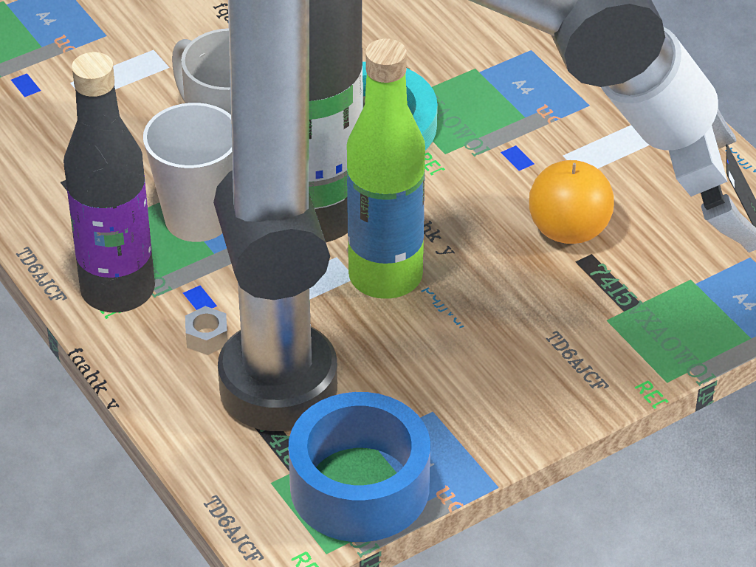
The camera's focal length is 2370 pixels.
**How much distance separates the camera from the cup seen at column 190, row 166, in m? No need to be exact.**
1.9 m

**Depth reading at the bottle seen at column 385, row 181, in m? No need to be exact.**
1.8 m

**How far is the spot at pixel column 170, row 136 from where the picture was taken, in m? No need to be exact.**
1.9 m

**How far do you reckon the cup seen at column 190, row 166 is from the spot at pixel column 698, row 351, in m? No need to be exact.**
0.4 m

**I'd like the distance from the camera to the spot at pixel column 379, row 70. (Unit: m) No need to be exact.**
1.7 m

